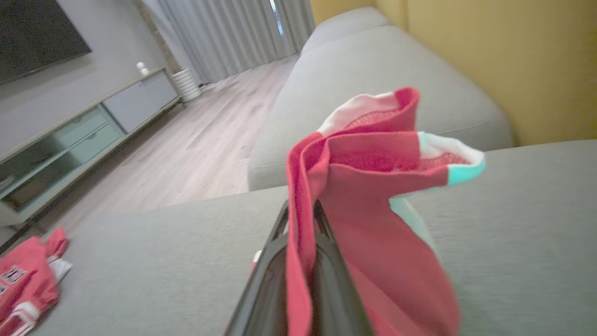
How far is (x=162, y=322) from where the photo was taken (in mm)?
237

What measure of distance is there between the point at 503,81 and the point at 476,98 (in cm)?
6.7

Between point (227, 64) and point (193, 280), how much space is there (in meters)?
3.872

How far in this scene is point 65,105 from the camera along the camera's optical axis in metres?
1.917

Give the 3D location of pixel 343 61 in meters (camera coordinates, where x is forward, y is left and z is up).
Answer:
(0.821, -0.159, 0.449)

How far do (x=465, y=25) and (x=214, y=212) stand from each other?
29.29 inches

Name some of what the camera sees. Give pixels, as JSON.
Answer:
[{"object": "cloth", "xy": [373, 187]}]

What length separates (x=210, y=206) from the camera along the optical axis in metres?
0.398

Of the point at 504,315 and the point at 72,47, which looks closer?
the point at 504,315

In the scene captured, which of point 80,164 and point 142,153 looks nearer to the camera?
point 80,164

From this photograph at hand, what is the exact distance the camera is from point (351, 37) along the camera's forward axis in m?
1.116

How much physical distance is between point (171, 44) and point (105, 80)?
1.219m

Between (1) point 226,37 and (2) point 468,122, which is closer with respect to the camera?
(2) point 468,122

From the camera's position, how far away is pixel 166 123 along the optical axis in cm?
256.7

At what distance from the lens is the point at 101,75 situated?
2241 millimetres

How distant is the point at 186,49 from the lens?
3.383 metres

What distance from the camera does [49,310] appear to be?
31.2 centimetres

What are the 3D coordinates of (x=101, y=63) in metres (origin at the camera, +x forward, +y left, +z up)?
(2.248, 2.006, 1.253)
